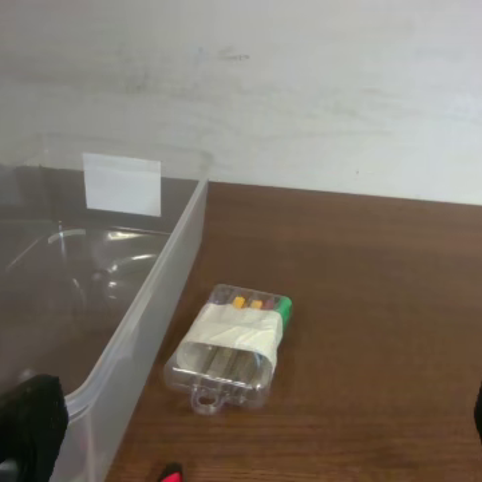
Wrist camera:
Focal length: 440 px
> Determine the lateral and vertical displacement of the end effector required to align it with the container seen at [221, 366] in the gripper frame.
Left 3.9 centimeters, then down 15.0 centimeters
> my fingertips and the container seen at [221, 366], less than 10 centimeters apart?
No
